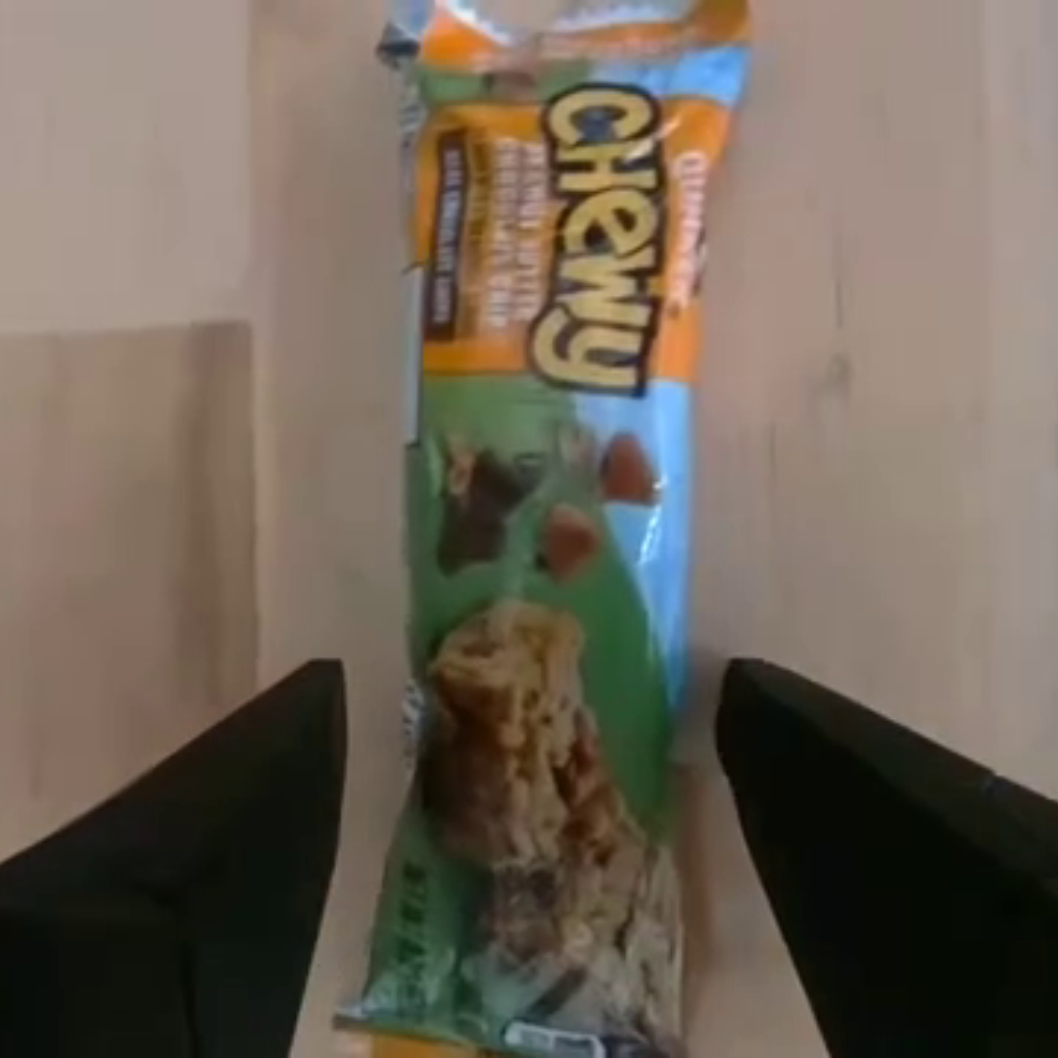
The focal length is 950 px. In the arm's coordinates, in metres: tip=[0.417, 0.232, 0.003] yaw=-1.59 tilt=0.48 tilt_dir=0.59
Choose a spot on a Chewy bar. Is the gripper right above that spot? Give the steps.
Chewy bar: pixel (562, 119)
Where the gripper would land: (544, 695)
Gap right in the picture: about 0.005 m
Gap up in the picture: about 0.060 m
Picture right, in the arm's axes = (cos(yaw), sin(yaw)) = (cos(-1.59), sin(-1.59)) = (-0.019, -1.000)
Picture up, in the arm's axes = (-sin(yaw), cos(yaw)) = (1.000, -0.019)
Move = gap right * picture right + gap up * picture up = 0.005 * (-0.019, -1.000) + 0.060 * (1.000, -0.019) = (0.060, -0.006) m
Goal = tip + move = (0.417, 0.232) + (0.060, -0.006) = (0.477, 0.226) m
Distance to move = sqrt(0.060^2 + (-0.006)^2) = 0.060 m
Lined up (within 0.02 m)? 0.060 >= 0.02, so no
